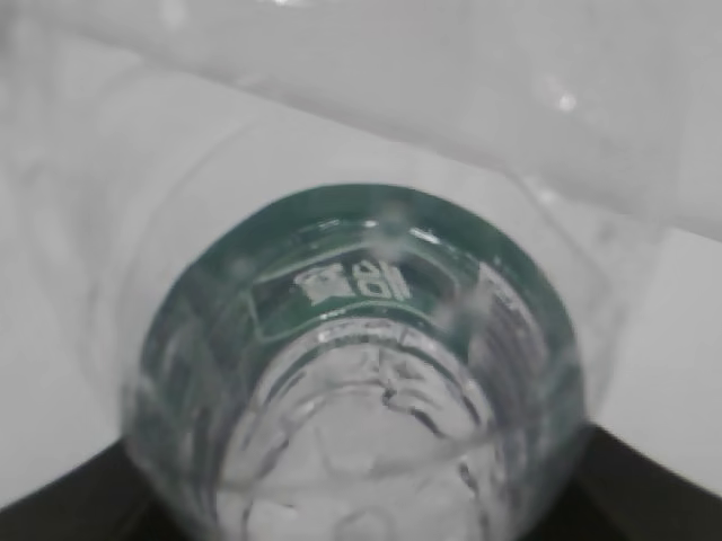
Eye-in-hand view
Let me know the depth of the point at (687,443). 28.0 centimeters.
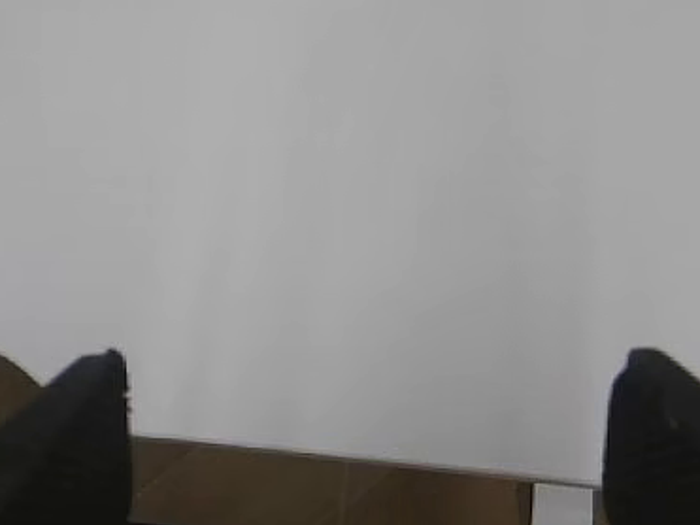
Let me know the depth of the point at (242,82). 34.9 centimeters.
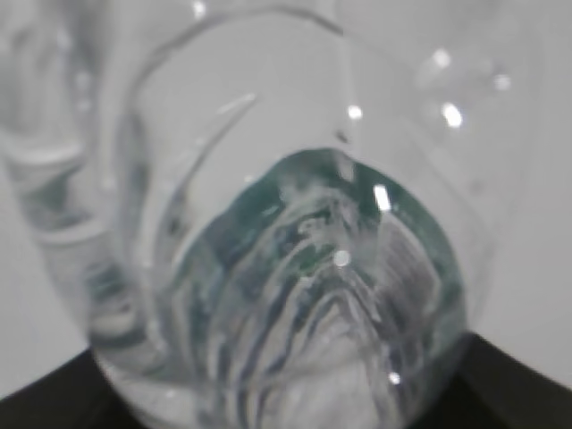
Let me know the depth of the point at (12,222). 29.5 centimeters.
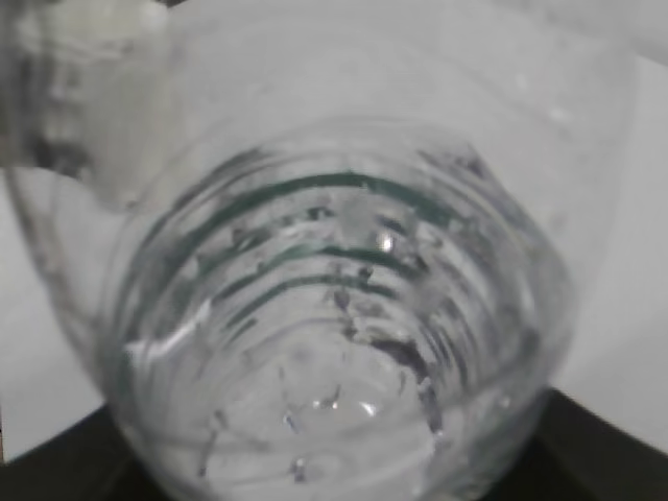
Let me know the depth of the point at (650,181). 35.6 centimeters.
